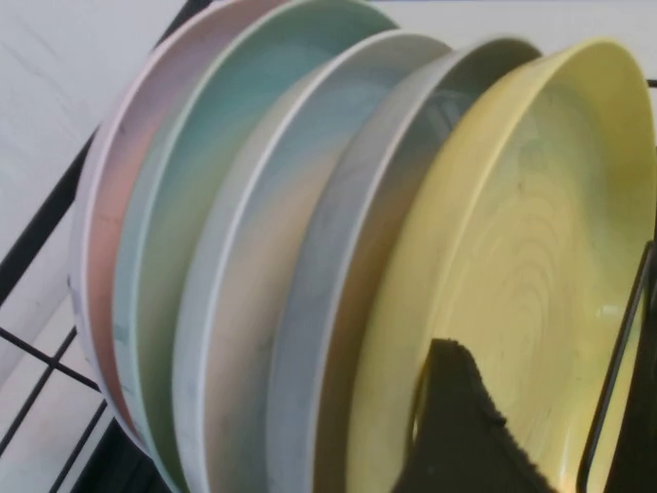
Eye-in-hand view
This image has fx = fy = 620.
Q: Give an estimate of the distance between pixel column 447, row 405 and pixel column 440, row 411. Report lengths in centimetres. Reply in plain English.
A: Between pixel column 447, row 405 and pixel column 440, row 411, the distance is 0.2 centimetres.
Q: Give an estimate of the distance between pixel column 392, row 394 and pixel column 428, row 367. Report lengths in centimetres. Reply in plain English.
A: Between pixel column 392, row 394 and pixel column 428, row 367, the distance is 0.7 centimetres.
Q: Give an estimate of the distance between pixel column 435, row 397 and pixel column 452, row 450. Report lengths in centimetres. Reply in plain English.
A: Between pixel column 435, row 397 and pixel column 452, row 450, the distance is 1.5 centimetres.
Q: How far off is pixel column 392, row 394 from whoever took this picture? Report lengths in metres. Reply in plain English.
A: Seen from the camera, pixel column 392, row 394 lies at a depth of 0.102 metres.
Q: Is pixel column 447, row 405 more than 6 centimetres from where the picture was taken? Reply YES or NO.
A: YES
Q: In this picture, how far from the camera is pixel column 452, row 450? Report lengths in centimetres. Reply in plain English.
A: From the lens, pixel column 452, row 450 is about 7.6 centimetres away.
